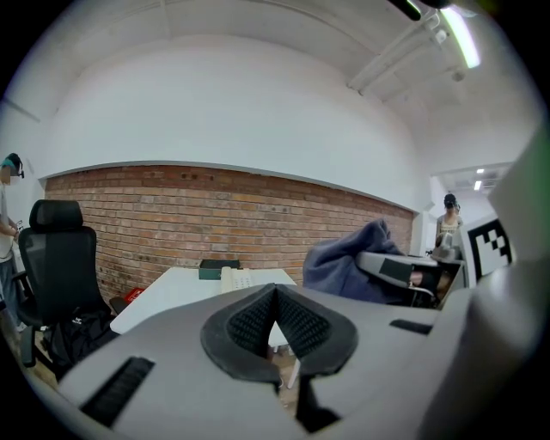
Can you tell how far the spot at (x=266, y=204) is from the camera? approx. 36.4 inches
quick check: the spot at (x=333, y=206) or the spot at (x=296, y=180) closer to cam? the spot at (x=296, y=180)
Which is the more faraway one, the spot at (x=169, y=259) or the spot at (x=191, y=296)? the spot at (x=169, y=259)
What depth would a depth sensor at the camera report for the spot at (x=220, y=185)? approx. 32.8 inches
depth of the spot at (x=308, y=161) approx. 33.7 inches
